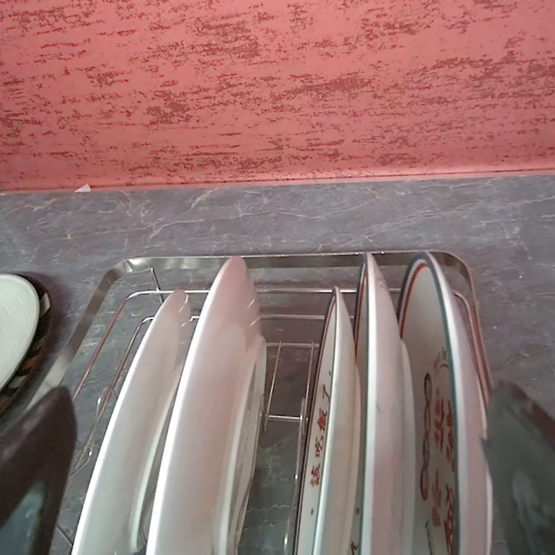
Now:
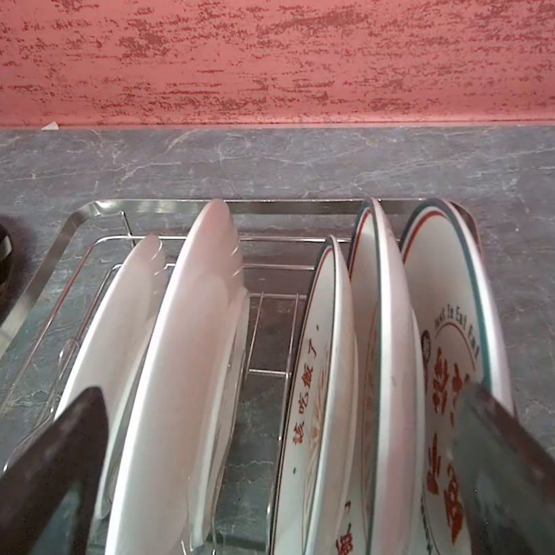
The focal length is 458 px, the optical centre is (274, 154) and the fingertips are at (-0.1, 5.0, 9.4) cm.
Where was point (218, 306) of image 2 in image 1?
[237, 353]
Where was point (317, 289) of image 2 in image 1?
[327, 336]
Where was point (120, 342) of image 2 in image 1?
[152, 389]
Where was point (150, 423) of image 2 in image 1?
[177, 464]
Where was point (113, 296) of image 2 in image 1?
[146, 347]
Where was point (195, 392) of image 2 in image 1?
[217, 433]
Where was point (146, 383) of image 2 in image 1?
[175, 427]
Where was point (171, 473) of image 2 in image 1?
[197, 511]
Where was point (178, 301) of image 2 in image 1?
[202, 348]
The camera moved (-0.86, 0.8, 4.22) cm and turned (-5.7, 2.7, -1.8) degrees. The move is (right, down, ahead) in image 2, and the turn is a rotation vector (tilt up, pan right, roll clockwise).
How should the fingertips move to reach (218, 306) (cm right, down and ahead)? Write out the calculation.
In image 1: (237, 353)
Lens distortion: small
Without the rotation = (237, 353) rotated by (5.7, -2.7, 1.8) degrees = (212, 300)
Parallax in x = 212 - 218 = -6 px, too small to triangulate
Depth by eye ≈ 20.8 cm
Right of the camera ≈ -2.5 cm
Down from the camera ≈ 6.5 cm
Offset = (right, down, depth) - fingertips = (-2.5, 6.5, 20.8) - (-0.1, 5.0, 9.4) = (-2.4, 1.5, 11.4) cm
Between the fingers? no
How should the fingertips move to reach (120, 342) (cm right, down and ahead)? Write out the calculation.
In image 1: (152, 389)
Lens distortion: small, but non-square pixels can throw off triangulation
Depth by eye ≈ 21.7 cm
Right of the camera ≈ -7.3 cm
Down from the camera ≈ 8.4 cm
Offset = (right, down, depth) - fingertips = (-7.3, 8.4, 21.7) - (-0.1, 5.0, 9.4) = (-7.2, 3.4, 12.3) cm
Between the fingers? no
